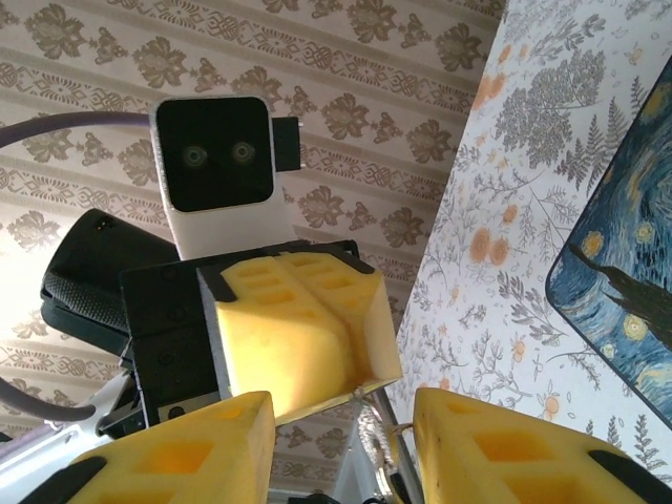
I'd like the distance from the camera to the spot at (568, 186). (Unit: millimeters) 337 millimetres
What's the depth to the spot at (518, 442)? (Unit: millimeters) 72 millimetres
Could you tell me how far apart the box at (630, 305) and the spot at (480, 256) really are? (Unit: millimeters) 276 millimetres
